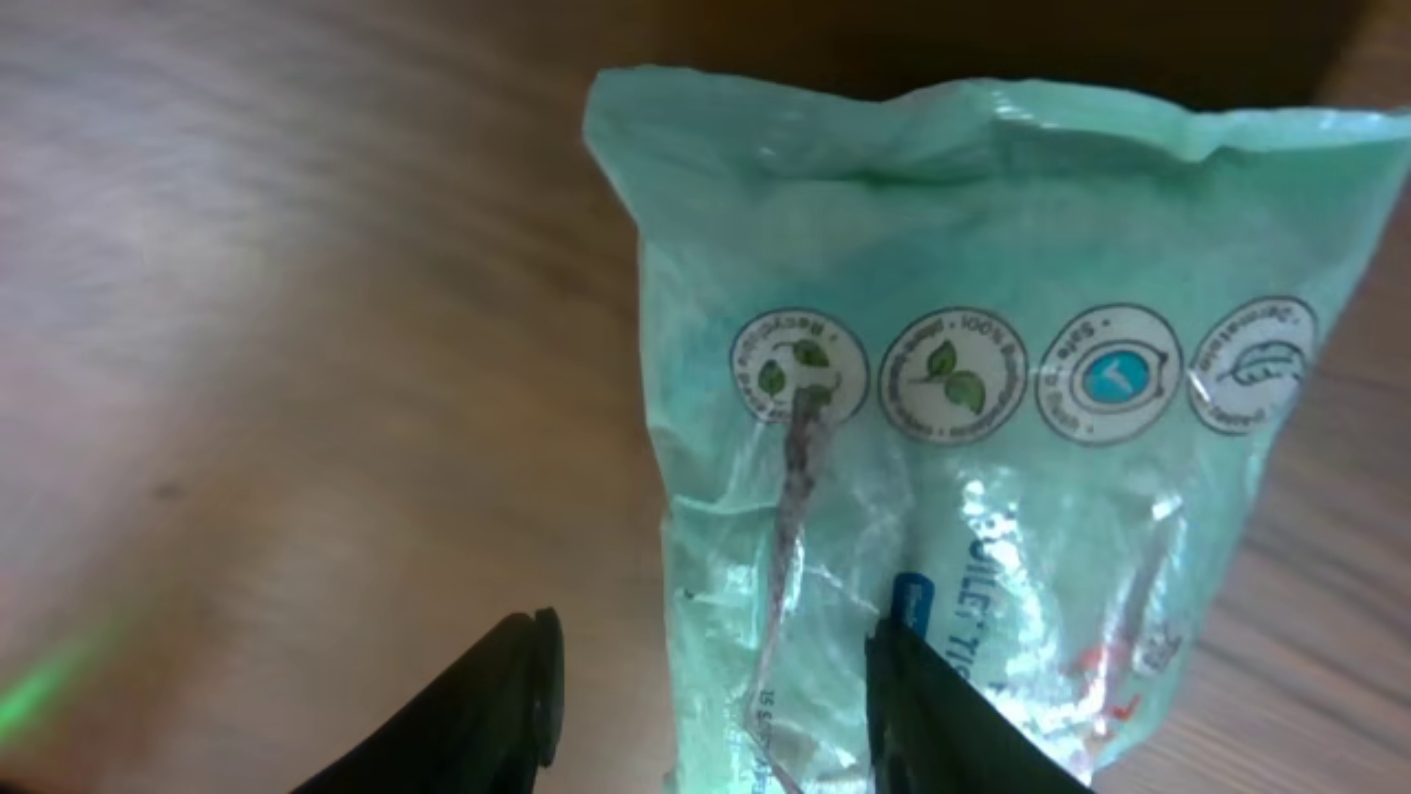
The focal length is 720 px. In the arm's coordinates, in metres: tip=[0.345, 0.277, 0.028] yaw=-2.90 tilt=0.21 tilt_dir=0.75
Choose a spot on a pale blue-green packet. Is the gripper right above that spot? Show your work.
Pale blue-green packet: pixel (1041, 265)
Going straight down, the gripper lands at: (736, 492)
Offset right in the image: about 0.034 m
Offset up in the image: about 0.051 m
Image right, in the arm's axes = (cos(yaw), sin(yaw)) = (cos(-2.90), sin(-2.90)) = (-0.971, -0.239)
Image up, in the arm's axes = (-sin(yaw), cos(yaw)) = (0.239, -0.971)
Move = offset right * image right + offset up * image up = 0.034 * (-0.971, -0.239) + 0.051 * (0.239, -0.971) = (-0.021, -0.058) m
New position = tip + move = (0.345, 0.277) + (-0.021, -0.058) = (0.324, 0.219) m
Length of the move = sqrt((-0.021)^2 + (-0.058)^2) = 0.062 m
Lined up (within 0.02 m)? 0.062 >= 0.02, so no
